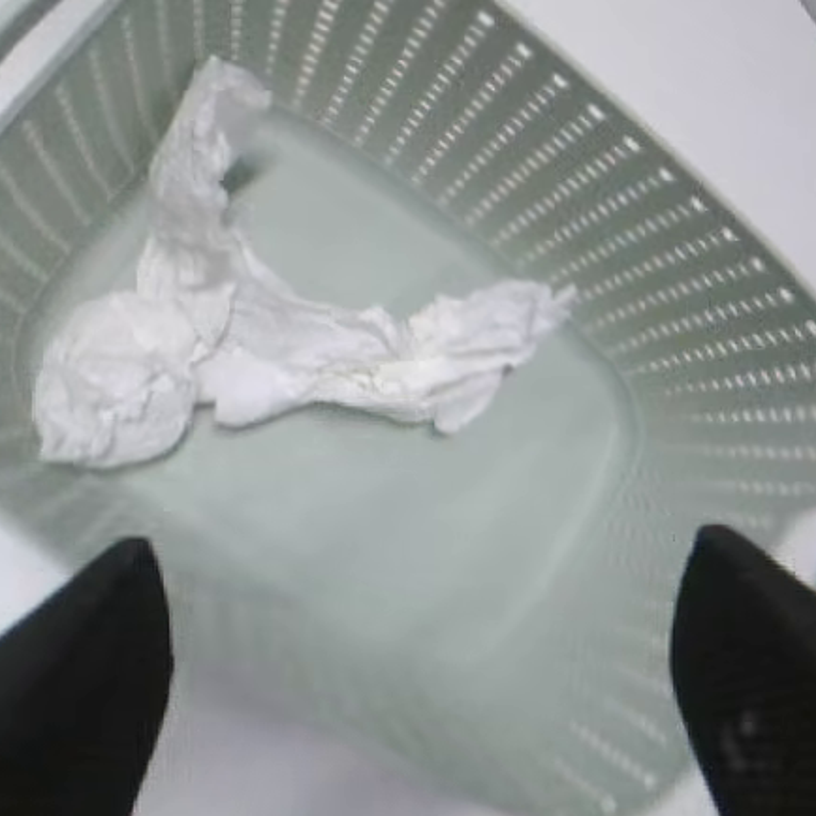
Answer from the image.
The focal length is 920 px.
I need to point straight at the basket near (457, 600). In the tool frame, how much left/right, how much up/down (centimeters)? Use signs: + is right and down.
1.1, 9.5
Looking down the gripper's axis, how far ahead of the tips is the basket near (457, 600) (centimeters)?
13.4
